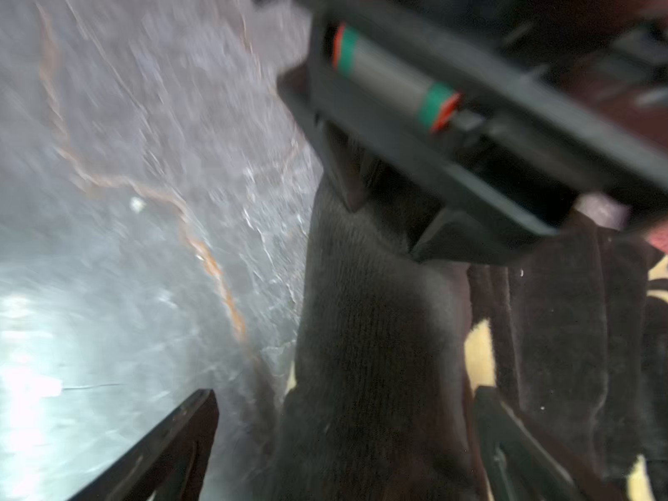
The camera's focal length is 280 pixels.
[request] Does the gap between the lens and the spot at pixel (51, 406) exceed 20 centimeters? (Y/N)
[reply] N
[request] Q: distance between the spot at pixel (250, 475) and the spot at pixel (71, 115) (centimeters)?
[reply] Estimated: 19.2 centimeters.
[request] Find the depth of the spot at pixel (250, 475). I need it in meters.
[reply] It's roughly 0.139 meters from the lens.
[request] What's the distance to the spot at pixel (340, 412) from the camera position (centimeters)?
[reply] It's 10.9 centimeters away.
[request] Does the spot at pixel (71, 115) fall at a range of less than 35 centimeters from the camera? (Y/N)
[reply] Y
